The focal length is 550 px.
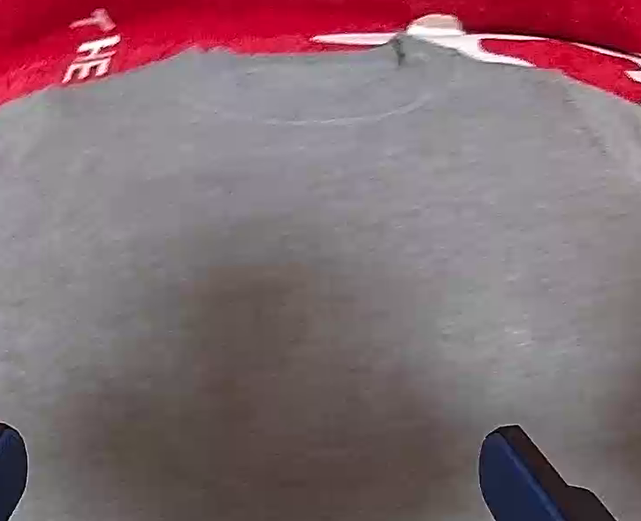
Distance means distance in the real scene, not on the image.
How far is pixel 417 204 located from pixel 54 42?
0.307m

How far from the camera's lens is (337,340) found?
203 mm

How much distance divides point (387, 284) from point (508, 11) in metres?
0.246

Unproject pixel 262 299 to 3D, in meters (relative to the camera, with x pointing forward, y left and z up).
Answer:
(0.213, 0.023, -0.015)

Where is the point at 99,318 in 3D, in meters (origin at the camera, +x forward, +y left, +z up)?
(0.205, 0.088, -0.023)

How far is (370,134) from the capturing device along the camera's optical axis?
276 millimetres

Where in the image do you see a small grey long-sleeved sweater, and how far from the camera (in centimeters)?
[316,233], 23.4 centimeters

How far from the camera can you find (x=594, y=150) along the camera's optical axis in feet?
0.890

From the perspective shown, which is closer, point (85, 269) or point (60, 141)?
point (85, 269)

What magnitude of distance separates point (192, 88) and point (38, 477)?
0.747 feet

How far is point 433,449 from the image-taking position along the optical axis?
0.178m

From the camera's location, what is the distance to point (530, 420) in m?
0.183

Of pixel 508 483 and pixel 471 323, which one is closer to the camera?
pixel 508 483

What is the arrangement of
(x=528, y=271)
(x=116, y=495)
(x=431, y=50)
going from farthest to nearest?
(x=431, y=50) → (x=528, y=271) → (x=116, y=495)

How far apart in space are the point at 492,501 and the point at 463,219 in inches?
6.12

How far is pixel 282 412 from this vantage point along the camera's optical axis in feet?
0.608

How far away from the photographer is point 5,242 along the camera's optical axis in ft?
0.747

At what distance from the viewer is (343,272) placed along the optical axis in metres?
0.222
